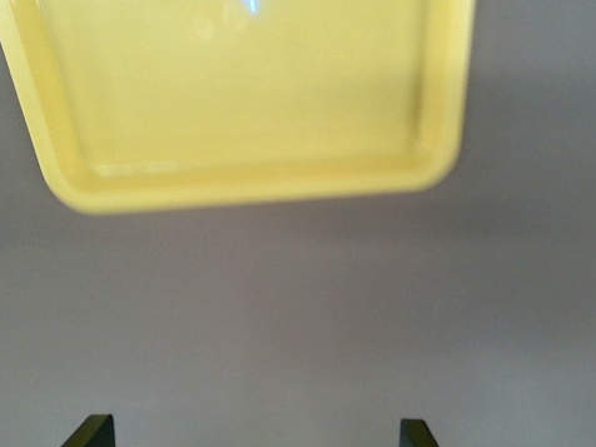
Estimate how far from the lens the yellow tray near [228, 73] is. Report lengths in centimetres. A rough figure will do. Tell me briefly.
=> About 38 centimetres.
Estimate, in the real 3D scene, the distance from the yellow tray near [228, 73] to the surface at [416, 243]. Report lengths in centimetres. A rough figure will do. Tell me briefly.
=> Somewhere around 23 centimetres.
depth from camera for the surface at [416, 243]
Report lengths in centimetres. A rough figure will do. Tell me briefly.
=> Approximately 46 centimetres.
